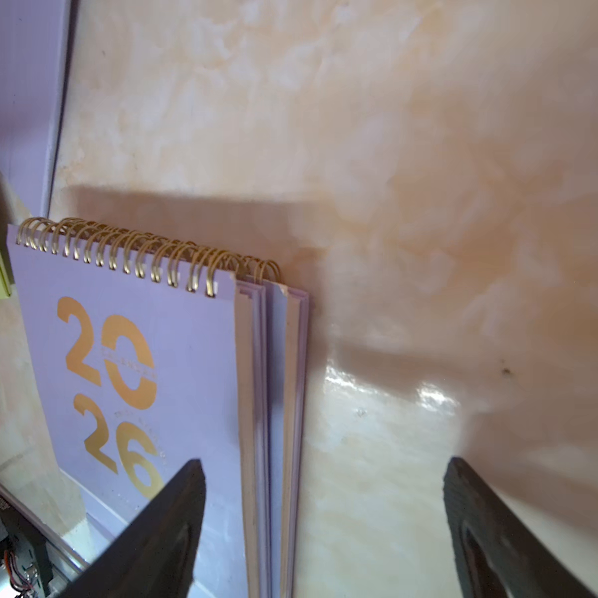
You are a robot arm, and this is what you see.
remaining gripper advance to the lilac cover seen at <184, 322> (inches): 1.1
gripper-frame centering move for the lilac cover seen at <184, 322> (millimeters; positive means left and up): [45, 31]
